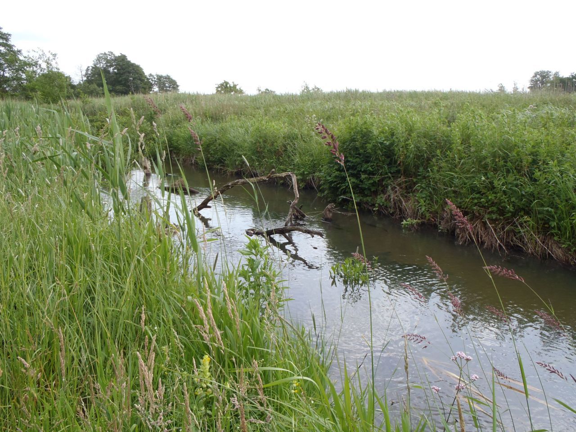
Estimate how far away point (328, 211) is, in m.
7.500
